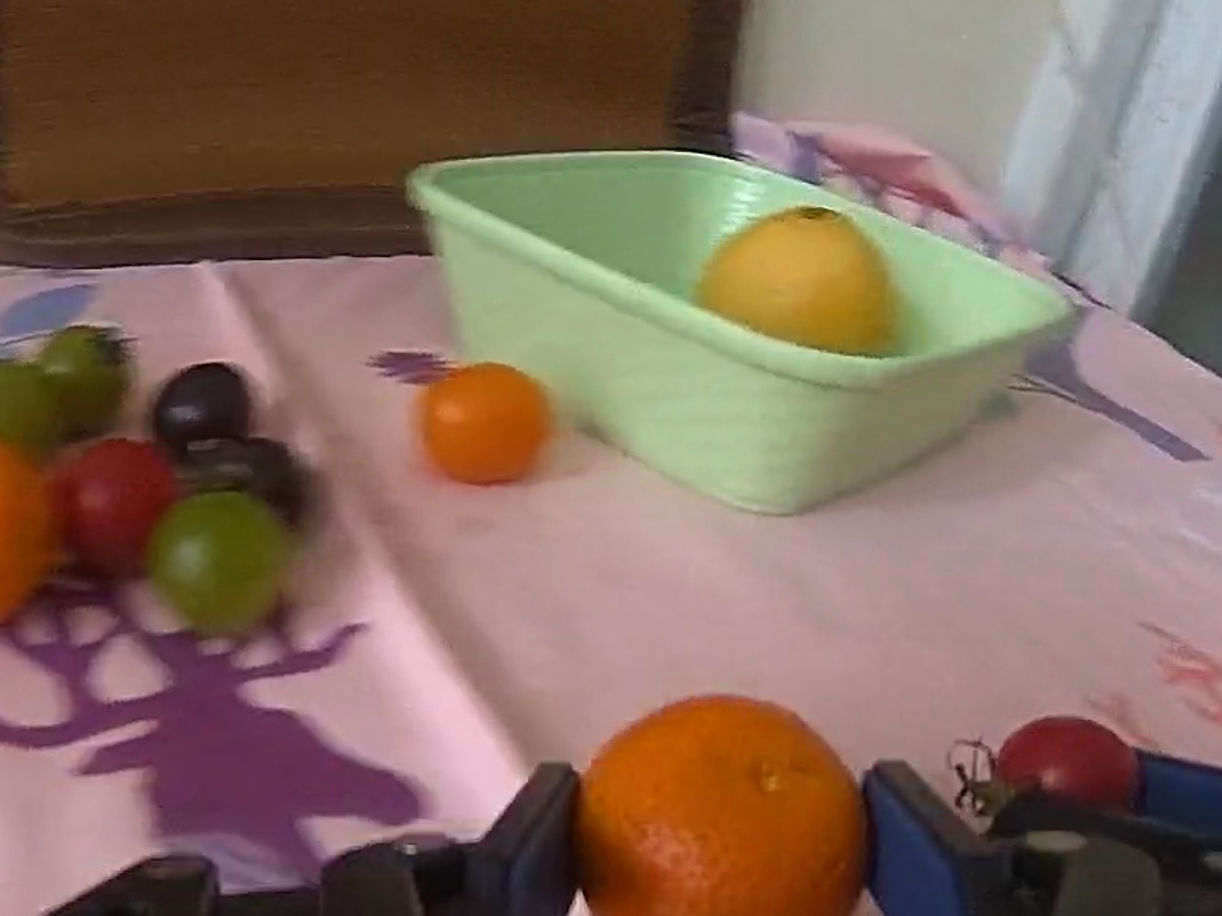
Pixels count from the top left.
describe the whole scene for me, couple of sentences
A gripper is holding an orange citrus fruit above a pink patterned tablecloth. A light green basket with a yellow-orange fruit in it sits further back, with a small orange fruit beside it. There's a cluster of green, red, dark and orange round produce on the left and a small red one at lower right.
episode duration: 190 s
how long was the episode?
The episode lasted 190 s.
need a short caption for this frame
Gripper holding an orange fruit near a green basket.
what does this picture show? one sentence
A wrist-camera view of a gripper grasping an orange fruit on a pink tablecloth, with a pale green basket and assorted small round produce around it.
To pick up the small orange tomato near (x=487, y=422), how wide is it across?
0.036 m
Which of the object near (x=799, y=277) and the green basket near (x=804, y=407) is the camera farther from?
The object near (x=799, y=277)
